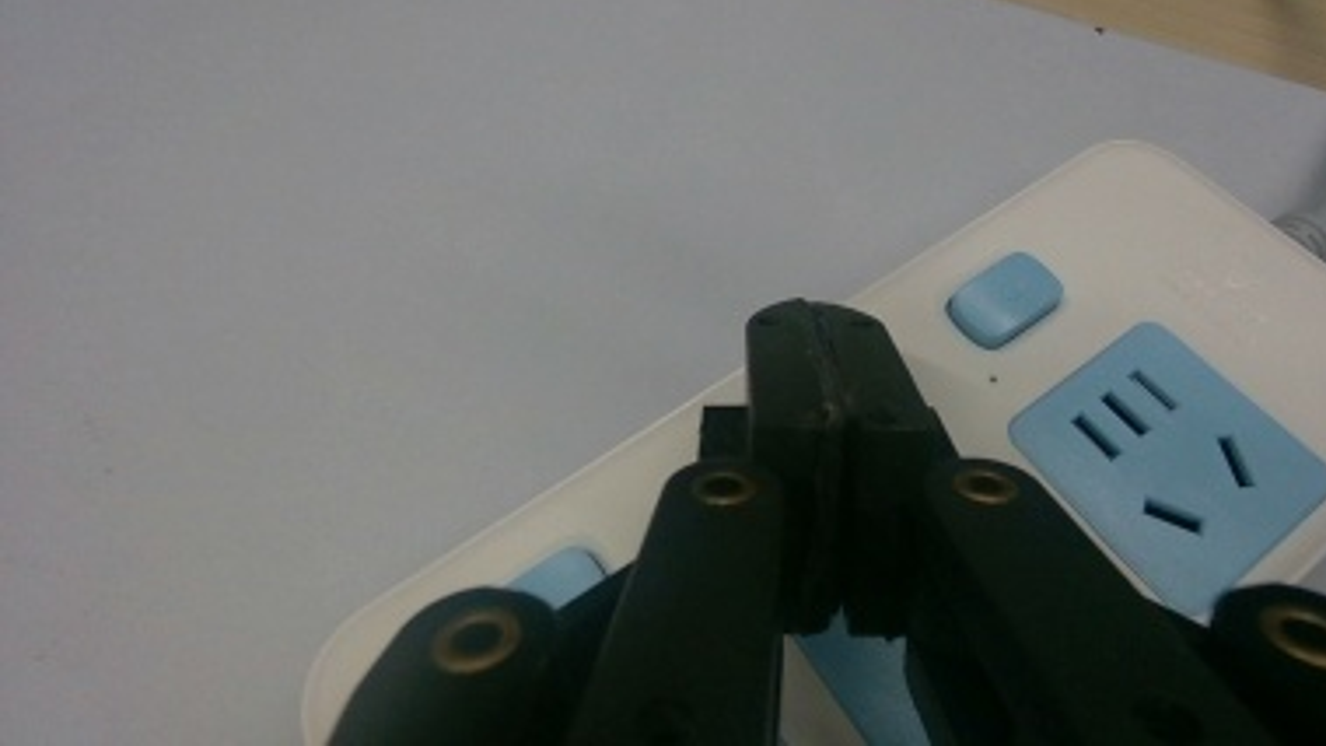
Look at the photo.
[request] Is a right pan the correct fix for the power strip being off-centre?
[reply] Yes.
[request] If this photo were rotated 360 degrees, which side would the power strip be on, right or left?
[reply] Right.
